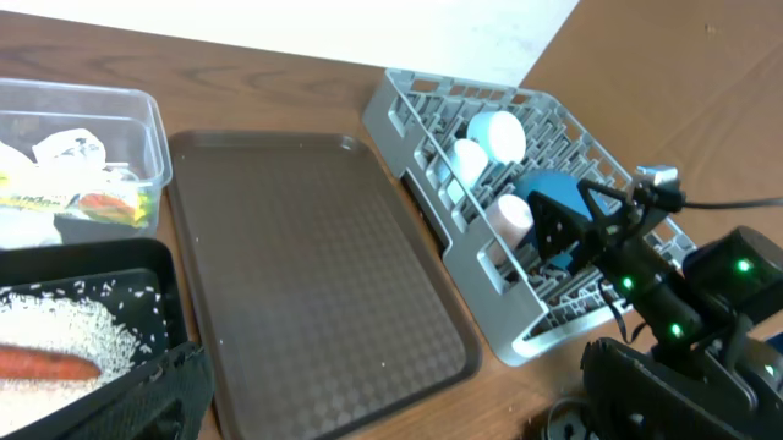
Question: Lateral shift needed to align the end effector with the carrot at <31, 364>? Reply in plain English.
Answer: The lateral shift required before the jaws line up with the carrot at <31, 364> is 265 mm to the left.

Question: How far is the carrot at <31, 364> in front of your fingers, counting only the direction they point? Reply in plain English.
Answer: The axial distance from the jaws to the carrot at <31, 364> is 141 mm.

